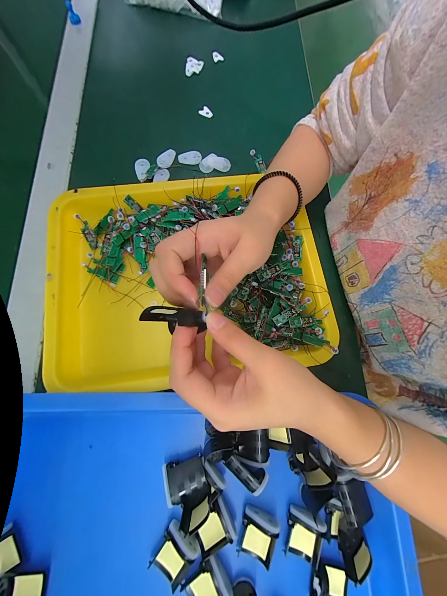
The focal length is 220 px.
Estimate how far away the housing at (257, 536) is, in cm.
21.7
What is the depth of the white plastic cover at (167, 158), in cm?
34.1
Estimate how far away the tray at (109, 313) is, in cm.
27.8
